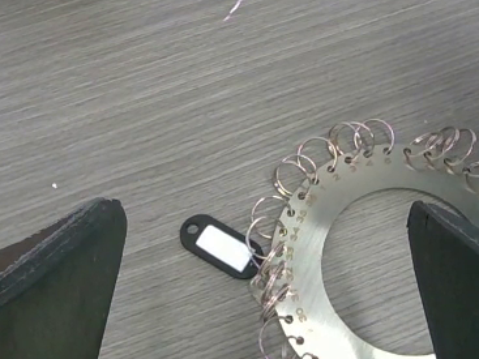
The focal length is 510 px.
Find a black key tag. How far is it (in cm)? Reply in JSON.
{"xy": [212, 240], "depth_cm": 27.0}
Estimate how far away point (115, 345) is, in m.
0.251
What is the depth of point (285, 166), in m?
0.290
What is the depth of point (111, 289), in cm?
13.9
